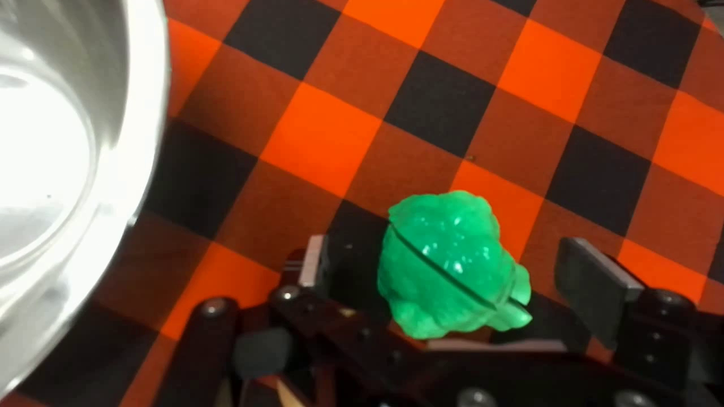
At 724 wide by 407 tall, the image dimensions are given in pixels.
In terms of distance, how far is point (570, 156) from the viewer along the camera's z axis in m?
0.20

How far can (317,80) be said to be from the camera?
0.19 m

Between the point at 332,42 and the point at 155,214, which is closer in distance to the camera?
the point at 155,214

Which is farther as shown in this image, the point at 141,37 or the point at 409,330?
the point at 409,330

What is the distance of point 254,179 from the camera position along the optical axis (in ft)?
0.59

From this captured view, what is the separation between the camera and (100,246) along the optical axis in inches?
3.76

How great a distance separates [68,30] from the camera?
16.2cm

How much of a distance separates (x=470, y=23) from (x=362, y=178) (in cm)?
9.5

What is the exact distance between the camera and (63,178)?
0.17m

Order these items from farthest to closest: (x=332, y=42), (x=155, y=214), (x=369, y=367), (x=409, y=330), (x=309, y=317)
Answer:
(x=332, y=42) > (x=155, y=214) > (x=409, y=330) > (x=309, y=317) > (x=369, y=367)

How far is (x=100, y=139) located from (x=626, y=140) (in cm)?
23.6

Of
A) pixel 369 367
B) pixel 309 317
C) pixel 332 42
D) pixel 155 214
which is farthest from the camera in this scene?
pixel 332 42

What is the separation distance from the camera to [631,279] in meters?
0.13

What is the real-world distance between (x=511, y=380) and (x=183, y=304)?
0.436ft

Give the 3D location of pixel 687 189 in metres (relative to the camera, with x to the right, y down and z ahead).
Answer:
(0.155, -0.007, 0.197)

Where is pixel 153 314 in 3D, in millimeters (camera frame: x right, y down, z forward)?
(-84, 45, 168)

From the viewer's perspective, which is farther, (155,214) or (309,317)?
(155,214)

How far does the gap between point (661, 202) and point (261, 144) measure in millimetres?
187

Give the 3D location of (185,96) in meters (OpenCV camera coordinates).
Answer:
(-0.079, -0.048, 0.185)

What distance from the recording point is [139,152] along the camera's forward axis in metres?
0.10

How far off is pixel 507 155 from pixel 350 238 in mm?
83

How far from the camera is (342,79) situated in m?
0.19

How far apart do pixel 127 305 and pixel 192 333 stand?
8.9 cm
